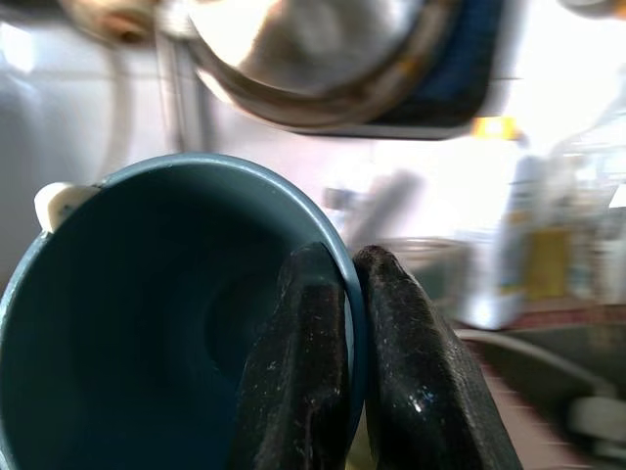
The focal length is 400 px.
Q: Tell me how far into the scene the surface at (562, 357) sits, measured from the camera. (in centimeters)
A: Close to 47.1 centimeters.
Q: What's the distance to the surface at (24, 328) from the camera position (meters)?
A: Its depth is about 0.073 meters.
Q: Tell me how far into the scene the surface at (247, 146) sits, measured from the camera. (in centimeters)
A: That's 44.3 centimeters.
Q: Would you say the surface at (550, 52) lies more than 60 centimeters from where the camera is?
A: No
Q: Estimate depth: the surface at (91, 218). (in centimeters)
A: The depth is 7.7 centimeters.
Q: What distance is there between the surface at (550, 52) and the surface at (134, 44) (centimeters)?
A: Looks like 46.9 centimeters.
